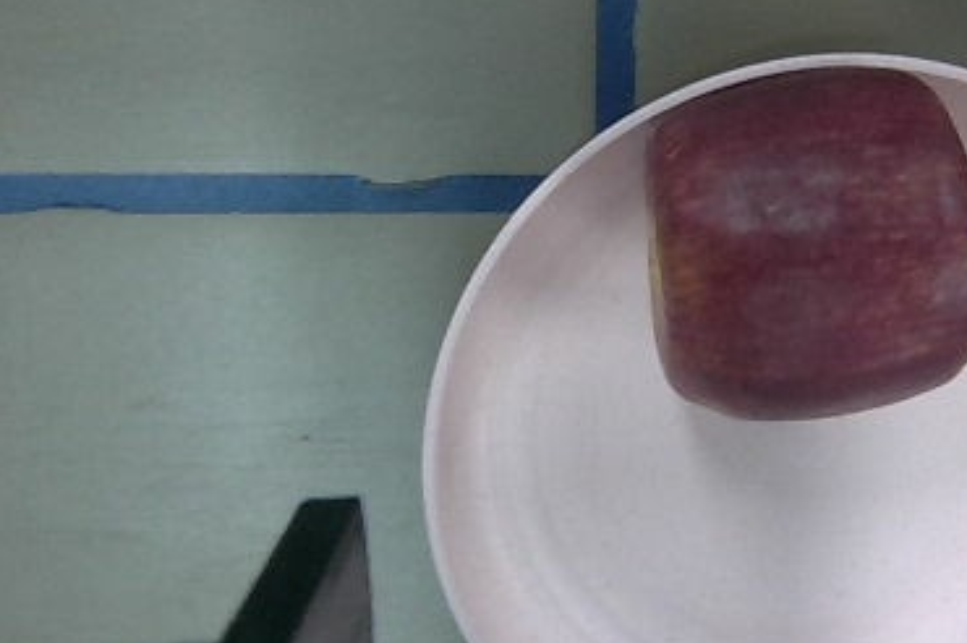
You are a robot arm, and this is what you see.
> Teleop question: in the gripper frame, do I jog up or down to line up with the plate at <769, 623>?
down
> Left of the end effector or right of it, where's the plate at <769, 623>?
right
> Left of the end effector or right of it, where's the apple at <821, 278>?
right
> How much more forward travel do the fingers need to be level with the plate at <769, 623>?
about 5.9 inches
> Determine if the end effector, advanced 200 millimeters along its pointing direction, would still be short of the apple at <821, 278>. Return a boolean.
false
